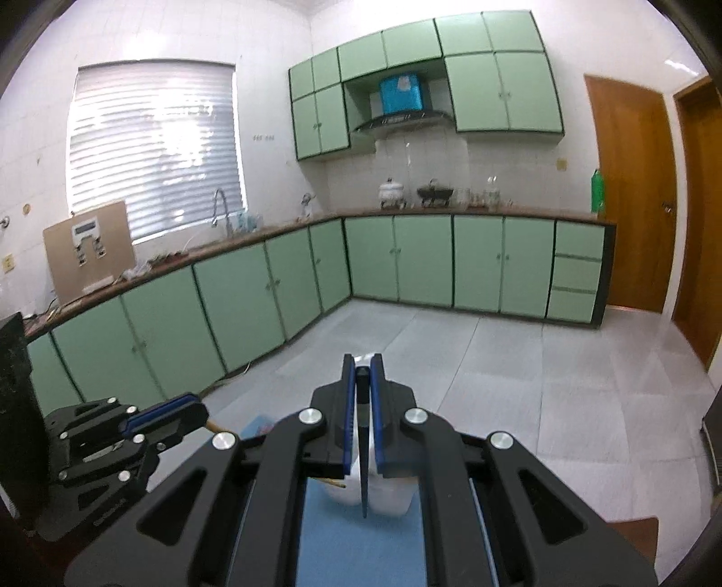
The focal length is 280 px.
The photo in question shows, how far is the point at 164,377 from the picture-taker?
113.7 cm

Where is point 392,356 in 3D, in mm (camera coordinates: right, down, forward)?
(188, 370, 1647)

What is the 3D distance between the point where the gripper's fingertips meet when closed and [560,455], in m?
1.181

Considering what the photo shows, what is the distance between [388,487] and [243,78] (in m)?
2.767

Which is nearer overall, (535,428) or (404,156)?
(535,428)

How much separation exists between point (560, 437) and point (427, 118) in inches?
83.24

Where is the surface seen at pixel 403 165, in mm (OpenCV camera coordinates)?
(387, -1199, 2350)

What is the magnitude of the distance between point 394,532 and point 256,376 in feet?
4.725

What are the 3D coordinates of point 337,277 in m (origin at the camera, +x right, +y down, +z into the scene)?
(-0.205, -0.145, 2.320)

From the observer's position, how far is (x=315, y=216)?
7.788 feet

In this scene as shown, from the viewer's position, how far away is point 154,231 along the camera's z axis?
1.437 m

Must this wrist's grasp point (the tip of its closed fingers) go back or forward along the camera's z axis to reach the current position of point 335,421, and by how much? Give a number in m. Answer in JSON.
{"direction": "back", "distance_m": 0.047}

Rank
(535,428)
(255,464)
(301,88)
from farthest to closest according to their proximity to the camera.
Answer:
1. (301,88)
2. (535,428)
3. (255,464)

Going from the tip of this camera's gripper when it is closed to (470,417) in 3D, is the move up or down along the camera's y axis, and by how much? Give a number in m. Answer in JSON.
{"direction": "down", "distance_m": 0.515}

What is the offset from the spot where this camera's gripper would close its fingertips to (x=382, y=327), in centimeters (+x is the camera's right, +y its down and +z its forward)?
(14.9, 20.0, 186.9)

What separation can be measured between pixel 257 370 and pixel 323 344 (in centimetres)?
48.6

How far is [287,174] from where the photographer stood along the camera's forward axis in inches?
93.41

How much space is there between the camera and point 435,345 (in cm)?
168.5

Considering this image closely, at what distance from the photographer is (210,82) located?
57.93 inches

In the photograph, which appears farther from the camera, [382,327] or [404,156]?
[404,156]

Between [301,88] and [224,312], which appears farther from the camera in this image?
[301,88]

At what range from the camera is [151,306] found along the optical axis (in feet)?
3.504

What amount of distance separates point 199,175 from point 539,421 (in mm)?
2562

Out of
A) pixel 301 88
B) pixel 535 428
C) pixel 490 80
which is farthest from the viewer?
pixel 301 88

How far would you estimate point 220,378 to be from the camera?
1482 mm

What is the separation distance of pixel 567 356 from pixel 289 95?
317.8cm

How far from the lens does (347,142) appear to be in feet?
6.847
